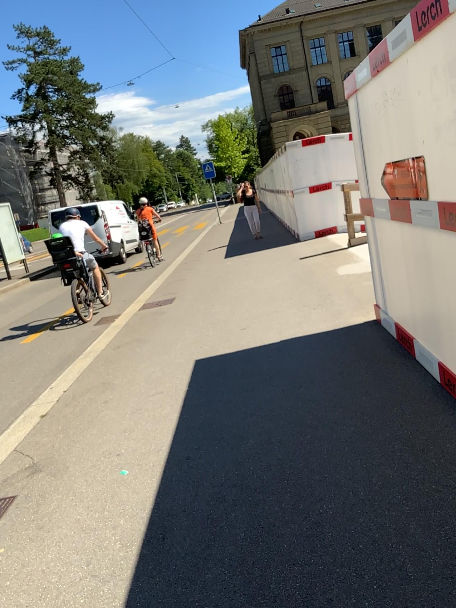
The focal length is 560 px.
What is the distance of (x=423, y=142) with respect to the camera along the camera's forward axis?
9.77 ft

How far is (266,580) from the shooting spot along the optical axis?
210cm

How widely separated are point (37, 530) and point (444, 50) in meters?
2.95

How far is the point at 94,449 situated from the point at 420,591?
2.31 m

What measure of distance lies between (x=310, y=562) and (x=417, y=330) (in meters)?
1.99

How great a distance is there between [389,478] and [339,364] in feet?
5.47

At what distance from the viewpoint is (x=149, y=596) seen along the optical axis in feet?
7.07

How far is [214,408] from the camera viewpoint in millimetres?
3838

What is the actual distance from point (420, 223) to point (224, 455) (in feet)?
5.64

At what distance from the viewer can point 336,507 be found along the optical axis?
244cm

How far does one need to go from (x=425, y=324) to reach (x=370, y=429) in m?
0.84

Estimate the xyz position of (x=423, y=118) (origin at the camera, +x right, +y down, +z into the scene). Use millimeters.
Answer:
(1015, -964, 2909)

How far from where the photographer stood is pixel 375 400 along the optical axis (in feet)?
11.3

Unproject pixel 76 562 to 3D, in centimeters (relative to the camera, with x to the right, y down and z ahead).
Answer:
(-66, 112, 245)

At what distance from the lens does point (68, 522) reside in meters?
2.79

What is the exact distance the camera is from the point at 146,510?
9.04 feet

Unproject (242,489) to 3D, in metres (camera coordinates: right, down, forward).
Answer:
(0.07, 0.90, 2.74)

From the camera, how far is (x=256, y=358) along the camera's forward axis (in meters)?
4.73
